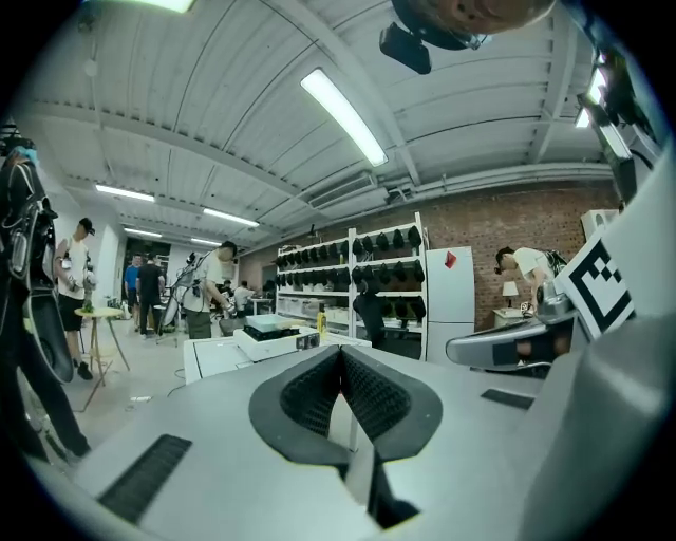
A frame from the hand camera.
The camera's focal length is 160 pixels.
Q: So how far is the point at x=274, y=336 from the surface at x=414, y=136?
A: Just about 2.65m.
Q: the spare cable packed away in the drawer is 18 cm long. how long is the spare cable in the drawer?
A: 18 cm
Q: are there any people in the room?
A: yes, there are several people in the room.
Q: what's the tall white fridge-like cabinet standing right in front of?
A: a brick wall
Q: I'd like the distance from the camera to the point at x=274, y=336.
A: 0.64m, roughly.
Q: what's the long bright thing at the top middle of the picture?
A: a ceiling light
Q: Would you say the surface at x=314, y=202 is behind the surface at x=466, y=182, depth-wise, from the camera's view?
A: Yes.
